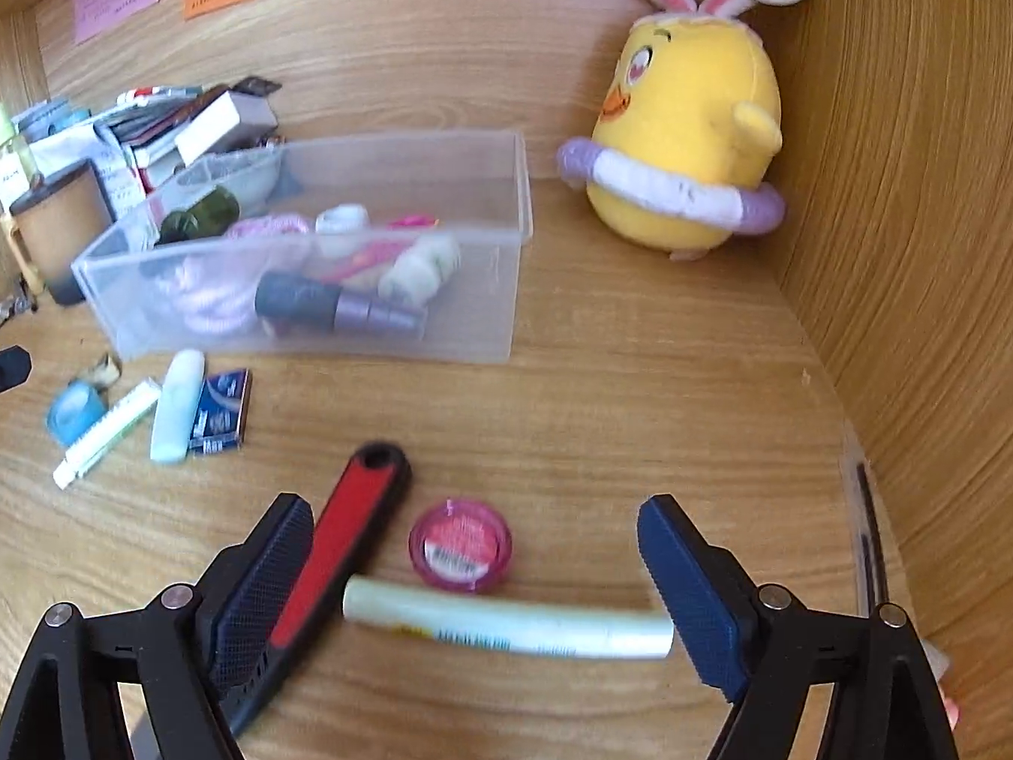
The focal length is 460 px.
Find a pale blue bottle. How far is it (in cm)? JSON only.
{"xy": [176, 405], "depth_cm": 19.9}
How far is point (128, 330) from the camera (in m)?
0.228
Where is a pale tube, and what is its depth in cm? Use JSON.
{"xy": [505, 626], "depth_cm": 12.8}
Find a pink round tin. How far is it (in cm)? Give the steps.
Position in the image: (460, 544)
Opposite edges: (408, 537), (511, 553)
Size in the image = sqrt((511 - 408)^2 + (553 - 537)^2) = 104 px
True size ≈ 3.6 cm
Depth = focal length * true size / size in the image = 460 * 3.6 / 104 = 15.9 cm
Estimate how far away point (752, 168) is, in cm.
21.9
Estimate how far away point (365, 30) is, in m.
0.313
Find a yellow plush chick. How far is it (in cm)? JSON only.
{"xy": [685, 131], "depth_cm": 21.6}
